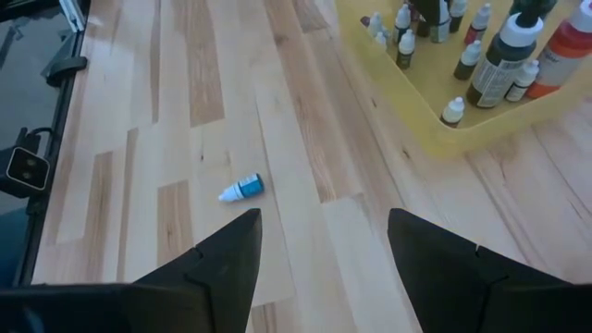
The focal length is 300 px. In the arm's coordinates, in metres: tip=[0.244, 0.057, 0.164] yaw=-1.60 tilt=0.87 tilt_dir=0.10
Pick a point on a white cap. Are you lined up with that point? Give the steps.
White cap: pixel (453, 112)
Where the gripper would land, going straight down: (339, 286)
Error right in the image ≈ 0.121 m
Error up in the image ≈ 0.152 m
Image right, in the arm's axes = (cos(yaw), sin(yaw)) = (cos(-1.60), sin(-1.60)) = (-0.029, -1.000)
Image up, in the arm's axes = (-sin(yaw), cos(yaw)) = (1.000, -0.029)
Move = error right × image right + error up × image up = 0.121 × (-0.029, -1.000) + 0.152 × (1.000, -0.029) = (0.148, -0.125) m
Target = tip + move = (0.244, 0.057) + (0.148, -0.125) = (0.392, -0.068) m
Length of the move = √(0.148² + (-0.125)²) = 0.194 m
Lined up (within 0.02 m)? 0.194 ≥ 0.02, so no
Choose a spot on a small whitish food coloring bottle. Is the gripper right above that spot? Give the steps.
Small whitish food coloring bottle: pixel (247, 188)
Where the gripper would land, going straight down: (339, 286)
Error right in the image ≈ -0.089 m
Error up in the image ≈ 0.096 m
Image right, in the arm's axes = (cos(yaw), sin(yaw)) = (cos(-1.60), sin(-1.60)) = (-0.029, -1.000)
Image up, in the arm's axes = (-sin(yaw), cos(yaw)) = (1.000, -0.029)
Move = error right × image right + error up × image up = -0.089 × (-0.029, -1.000) + 0.096 × (1.000, -0.029) = (0.099, 0.086) m
Target = tip + move = (0.244, 0.057) + (0.099, 0.086) = (0.343, 0.143) m
Length of the move = √(0.099² + 0.086²) = 0.131 m
Lined up (within 0.02 m)? 0.131 ≥ 0.02, so no
